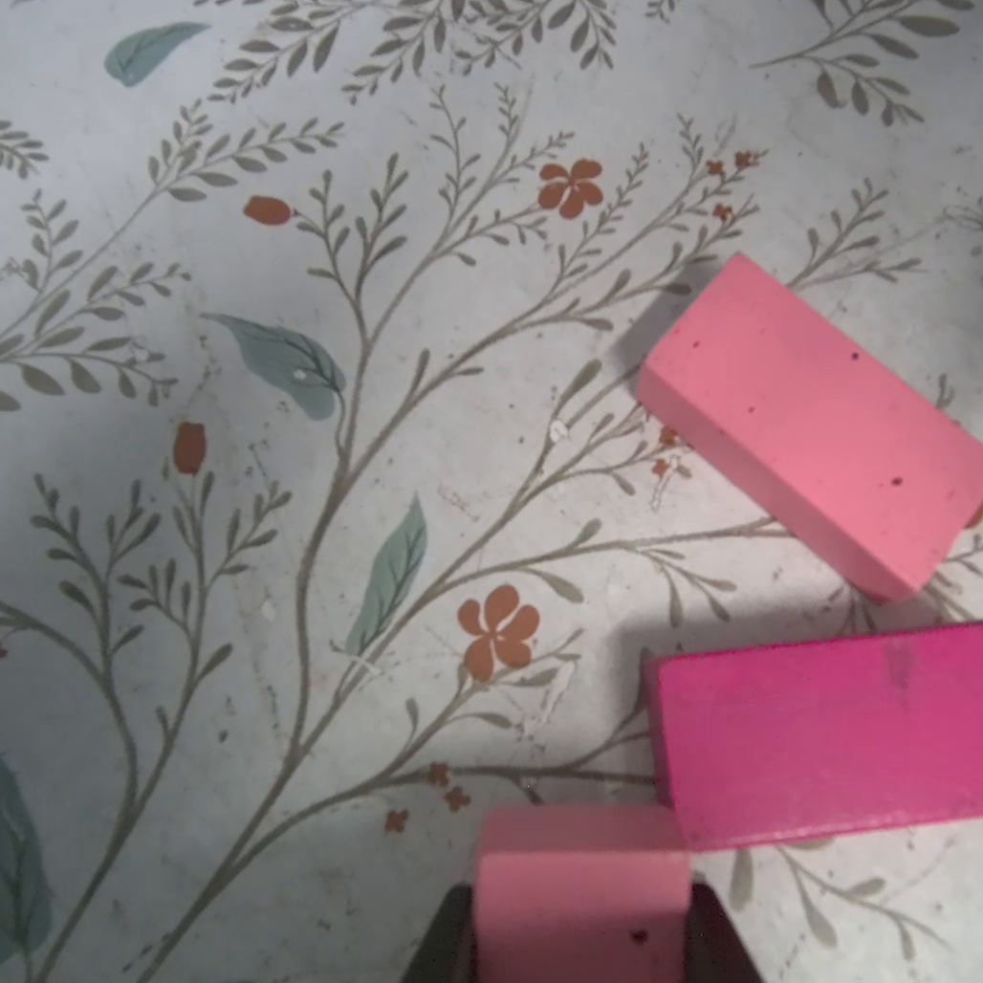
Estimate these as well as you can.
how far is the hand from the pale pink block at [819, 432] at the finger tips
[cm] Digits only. 8.4
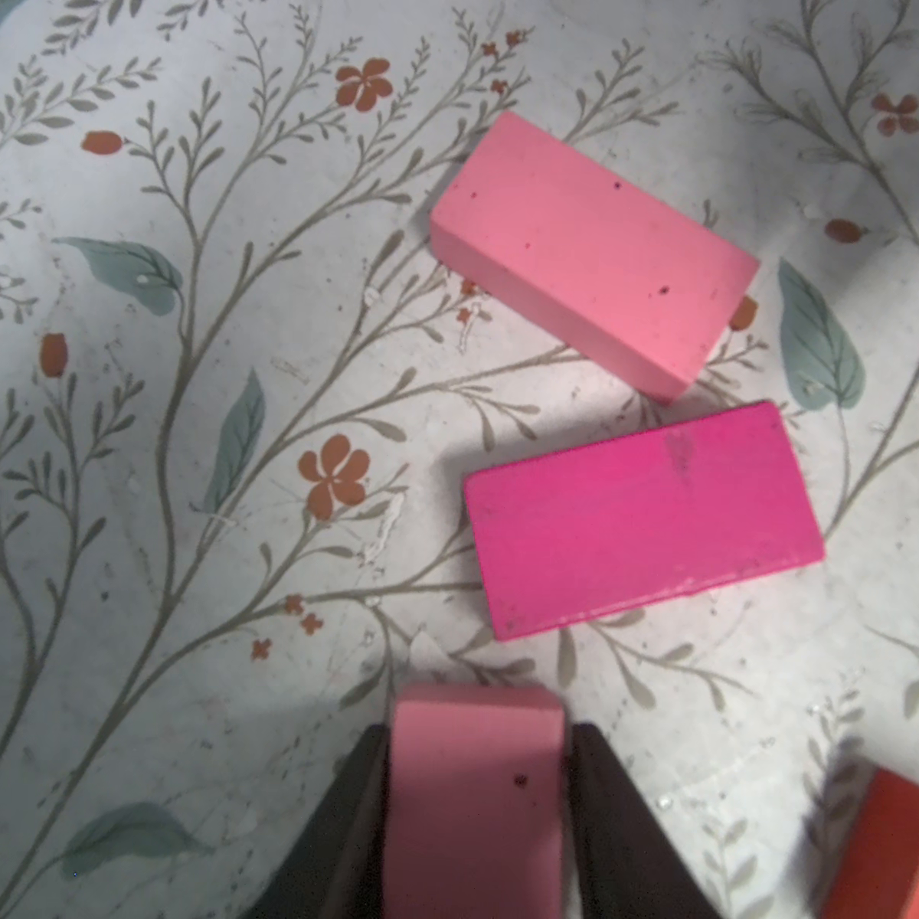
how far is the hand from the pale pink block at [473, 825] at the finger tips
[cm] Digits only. 1.3
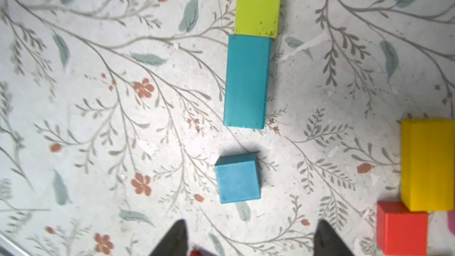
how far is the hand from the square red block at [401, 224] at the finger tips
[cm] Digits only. 13.0
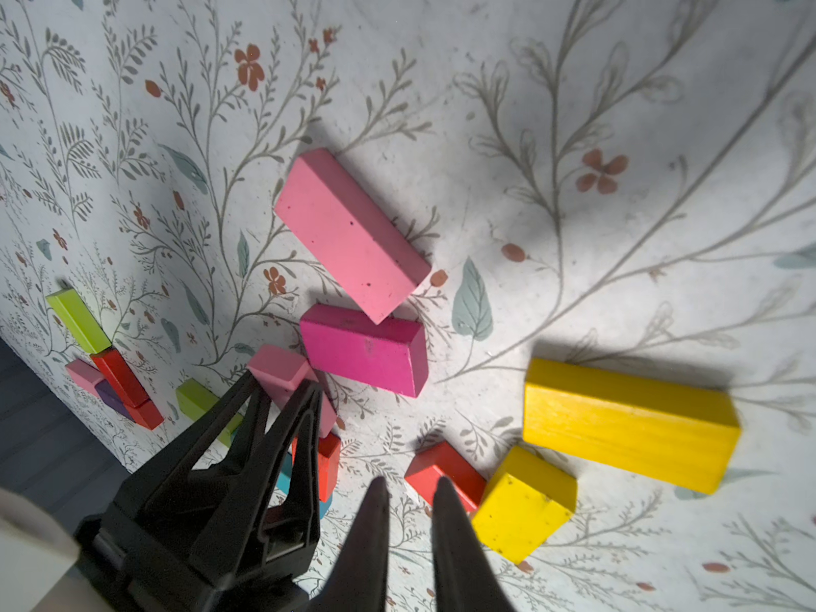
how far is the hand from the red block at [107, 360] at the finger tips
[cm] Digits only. 38.7
